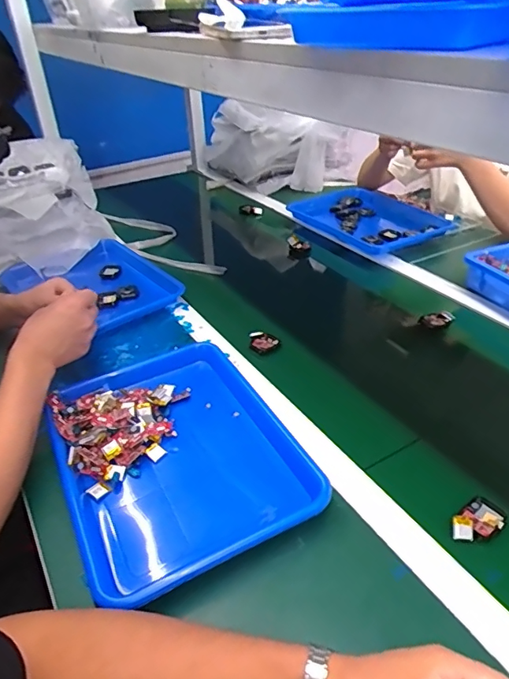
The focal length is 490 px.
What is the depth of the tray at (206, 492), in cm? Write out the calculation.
Edge pixels: (91, 594), (324, 474)
Physical size ≈ 30.8 cm
Size in the image = √((324 - 91)² + (594 - 474)²) = 262 px
Depth = focal length × physical size / size in the image = 490 × 30.8 / 262 = 57.6 cm
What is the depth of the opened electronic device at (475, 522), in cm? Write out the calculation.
Edge pixels: (451, 520), (505, 520)
Physical size ≈ 5.5 cm
Size in the image = 505 - 451 = 54 px
Depth = focal length × physical size / size in the image = 490 × 5.5 / 54 = 49.9 cm
